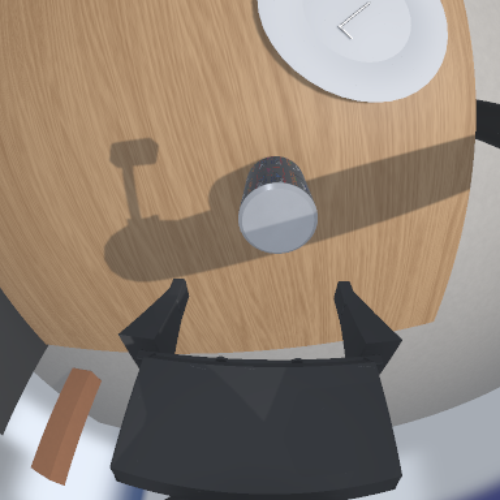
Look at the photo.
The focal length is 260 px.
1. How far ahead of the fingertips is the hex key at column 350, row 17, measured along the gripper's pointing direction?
18.8 cm
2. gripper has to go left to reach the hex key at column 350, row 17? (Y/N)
N
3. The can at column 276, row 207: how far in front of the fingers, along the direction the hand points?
8.5 cm
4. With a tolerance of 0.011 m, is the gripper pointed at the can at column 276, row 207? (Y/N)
N
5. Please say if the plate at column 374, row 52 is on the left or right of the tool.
Right
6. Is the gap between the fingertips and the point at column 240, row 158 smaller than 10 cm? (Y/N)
N
